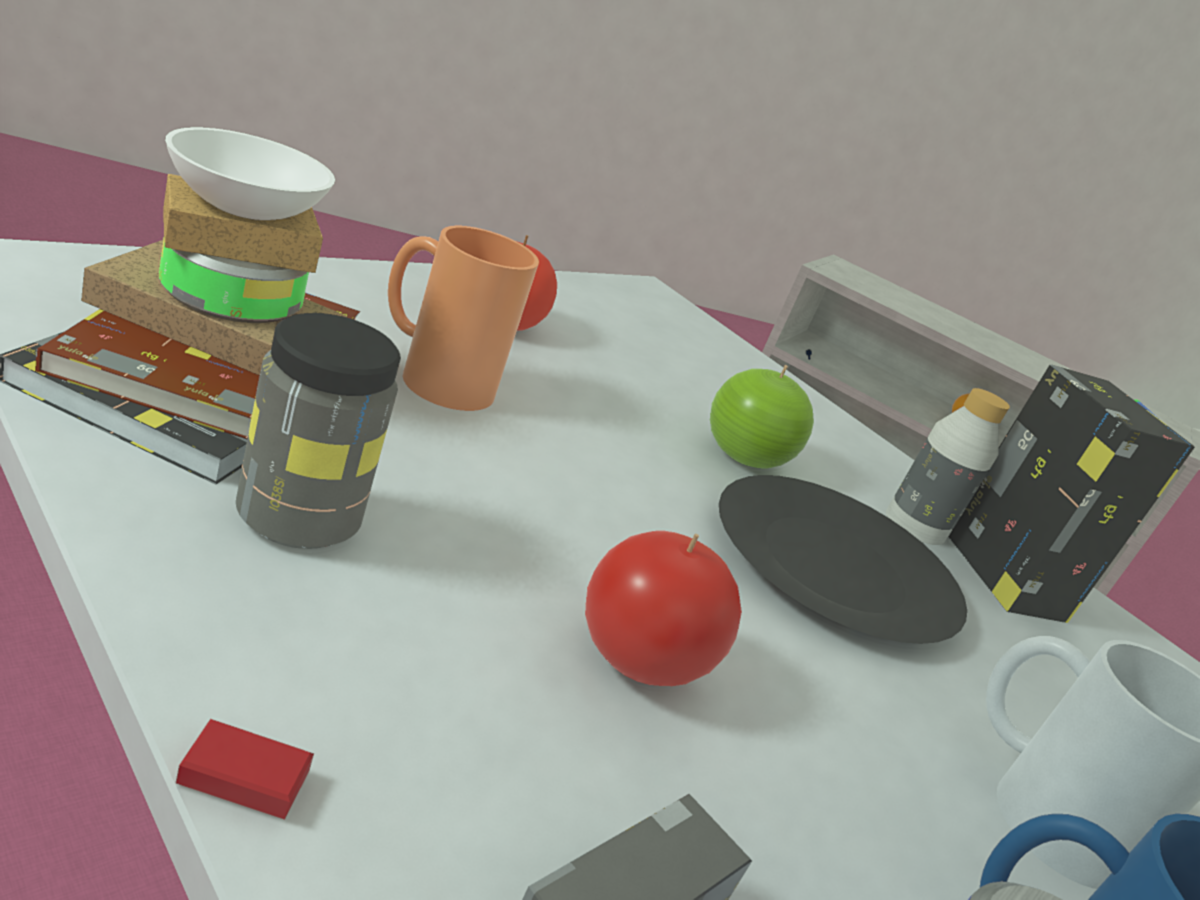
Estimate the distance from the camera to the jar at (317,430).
roughly 469 mm

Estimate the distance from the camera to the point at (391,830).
roughly 383 mm

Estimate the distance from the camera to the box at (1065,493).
roughly 685 mm

